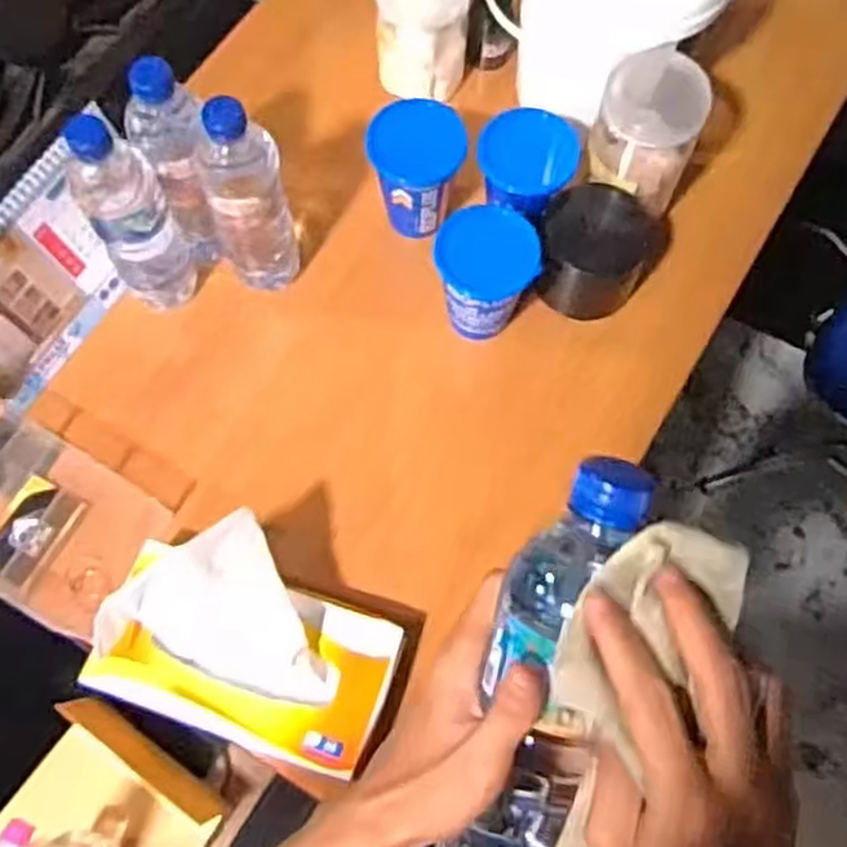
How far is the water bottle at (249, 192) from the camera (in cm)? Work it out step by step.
Edge pixels: (221, 94), (269, 289)
True size ≈ 17.4 cm
Size in the image = √((269 − 221)² + (289 − 94)²) = 201 px
Focal length ≈ 920 px
Distance = focal length × true size / size in the image = 920 × 17.4 / 201 = 79.6 cm
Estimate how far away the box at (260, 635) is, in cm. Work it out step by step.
Edge pixels: (104, 598), (383, 709)
True size ≈ 23.1 cm
Size in the image = √((383 − 104)² + (709 − 598)²) = 300 px
Distance = focal length × true size / size in the image = 920 × 23.1 / 300 = 70.8 cm
